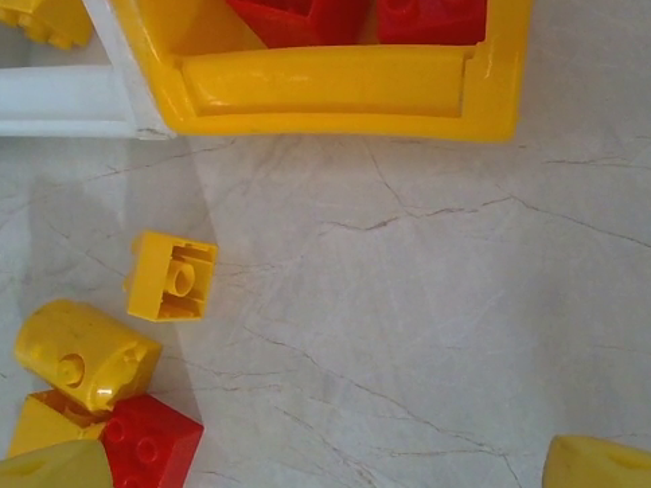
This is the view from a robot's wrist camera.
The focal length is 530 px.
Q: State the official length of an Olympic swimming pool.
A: 50 metres
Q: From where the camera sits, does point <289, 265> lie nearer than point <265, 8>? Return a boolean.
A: false
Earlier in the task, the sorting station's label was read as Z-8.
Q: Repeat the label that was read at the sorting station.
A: The sorting station's label was Z-8.
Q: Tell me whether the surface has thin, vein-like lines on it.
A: Yes, thin dark lines run across the pale surface.
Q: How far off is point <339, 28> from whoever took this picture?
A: about 18 centimeters
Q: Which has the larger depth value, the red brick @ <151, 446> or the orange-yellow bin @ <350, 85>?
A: the red brick
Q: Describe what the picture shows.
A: Red and yellow toy bricks lie on a pale marble-patterned surface and in a yellow bin and a white bin, with yellow gripper tips at the bottom corners.
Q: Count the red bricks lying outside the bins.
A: One red brick.
